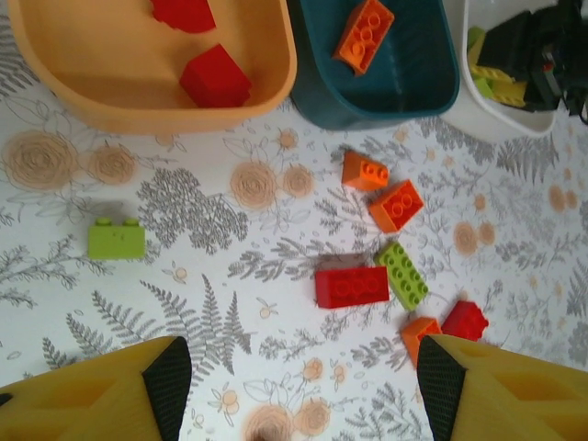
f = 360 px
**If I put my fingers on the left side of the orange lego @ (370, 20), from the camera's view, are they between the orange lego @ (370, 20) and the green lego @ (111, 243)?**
yes

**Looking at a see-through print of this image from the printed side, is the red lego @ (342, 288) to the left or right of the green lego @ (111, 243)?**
right

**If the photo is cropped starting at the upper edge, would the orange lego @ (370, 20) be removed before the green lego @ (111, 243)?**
yes

